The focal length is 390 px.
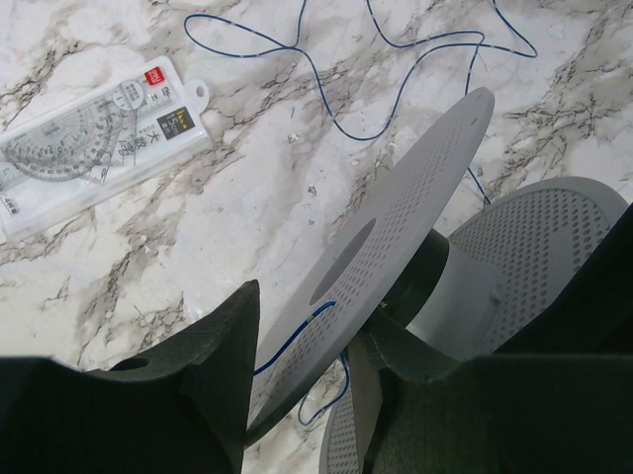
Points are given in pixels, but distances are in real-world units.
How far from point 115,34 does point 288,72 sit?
14.3 centimetres

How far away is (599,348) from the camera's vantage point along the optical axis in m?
0.10

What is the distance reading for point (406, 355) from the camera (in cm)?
7.8

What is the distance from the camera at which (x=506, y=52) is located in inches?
12.59

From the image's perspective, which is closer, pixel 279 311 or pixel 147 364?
pixel 147 364

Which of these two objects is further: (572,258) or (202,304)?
(202,304)

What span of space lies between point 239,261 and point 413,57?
21.9 cm

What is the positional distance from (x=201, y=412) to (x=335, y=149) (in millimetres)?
266

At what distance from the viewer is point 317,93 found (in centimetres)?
31.4

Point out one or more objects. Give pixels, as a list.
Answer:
- wire [331,118]

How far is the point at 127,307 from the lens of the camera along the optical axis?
0.31m

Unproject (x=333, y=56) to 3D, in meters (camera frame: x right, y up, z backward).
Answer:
(0.011, 0.151, -0.315)

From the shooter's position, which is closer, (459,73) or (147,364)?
(147,364)

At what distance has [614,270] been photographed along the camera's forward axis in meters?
0.11

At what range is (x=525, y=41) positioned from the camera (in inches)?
12.62

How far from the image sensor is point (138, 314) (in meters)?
0.31

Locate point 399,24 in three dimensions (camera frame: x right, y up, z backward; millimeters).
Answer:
(65, 180, -317)

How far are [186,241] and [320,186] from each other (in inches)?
4.59
